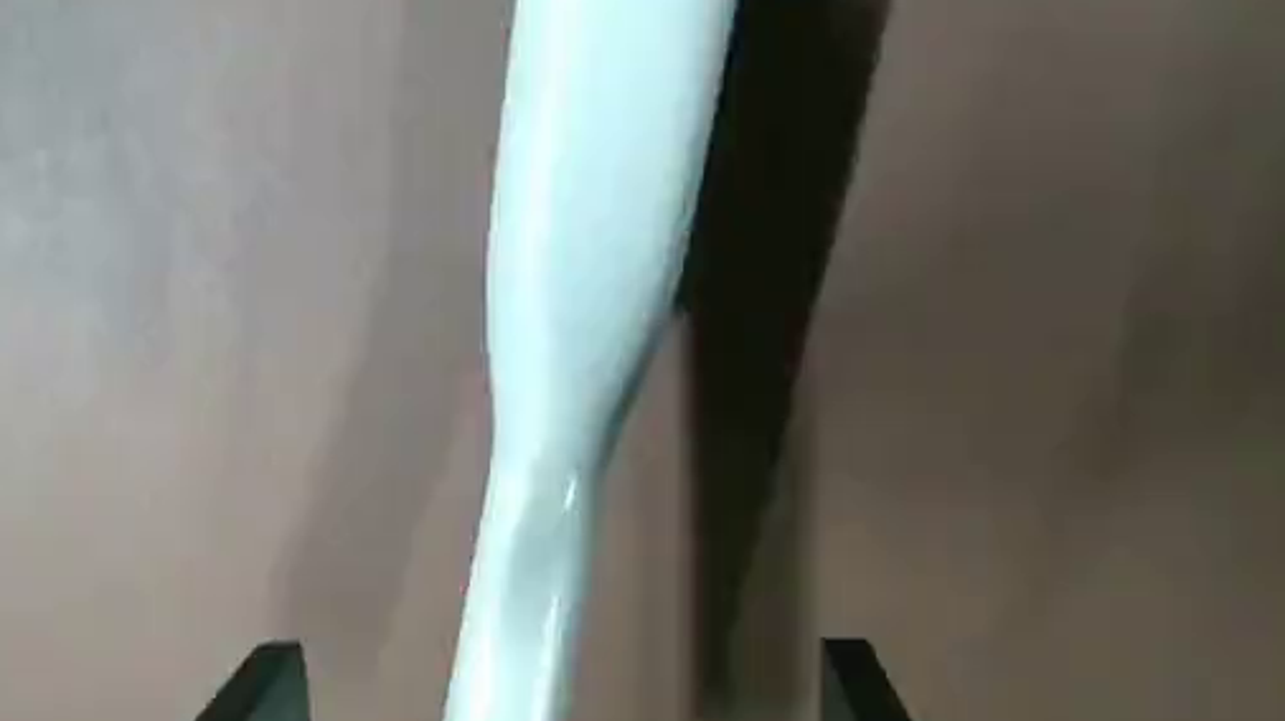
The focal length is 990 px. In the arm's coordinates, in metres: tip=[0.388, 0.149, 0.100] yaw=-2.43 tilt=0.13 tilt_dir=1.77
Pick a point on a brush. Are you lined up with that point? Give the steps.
Brush: at (628, 82)
Where the gripper would land: (590, 570)
Gap right in the image ≈ 0.008 m
Gap up in the image ≈ 0.088 m
Image right, in the arm's axes = (cos(yaw), sin(yaw)) = (cos(-2.43), sin(-2.43)) = (-0.757, -0.653)
Image up, in the arm's axes = (-sin(yaw), cos(yaw)) = (0.653, -0.757)
Move = gap right * image right + gap up * image up = 0.008 * (-0.757, -0.653) + 0.088 * (0.653, -0.757) = (0.051, -0.072) m
New position = tip + move = (0.388, 0.149) + (0.051, -0.072) = (0.439, 0.077) m
Distance to move = sqrt(0.051^2 + (-0.072)^2) = 0.088 m
Lined up (within 0.02 m)? 0.088 >= 0.02, so no
